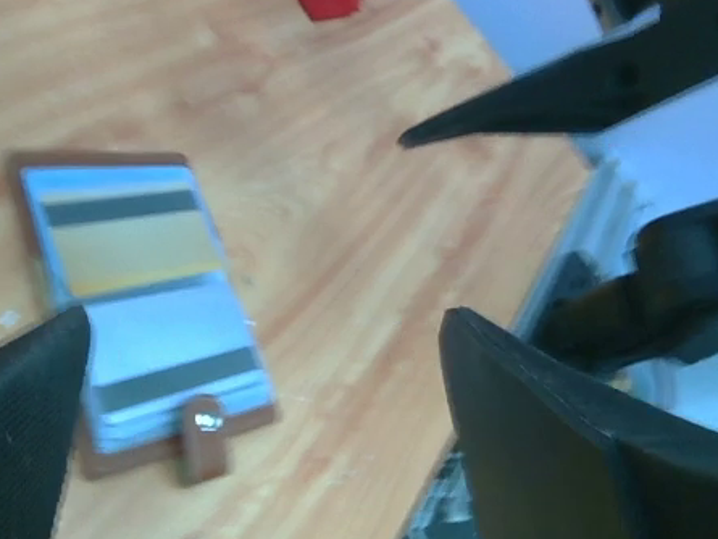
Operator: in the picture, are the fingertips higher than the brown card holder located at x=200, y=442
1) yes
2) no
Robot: 1)
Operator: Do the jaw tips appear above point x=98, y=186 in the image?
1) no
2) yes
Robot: 1)
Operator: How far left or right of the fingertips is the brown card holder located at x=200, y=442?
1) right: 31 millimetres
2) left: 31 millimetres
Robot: 2)
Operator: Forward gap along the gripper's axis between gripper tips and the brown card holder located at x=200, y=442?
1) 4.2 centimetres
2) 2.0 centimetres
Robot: 1)
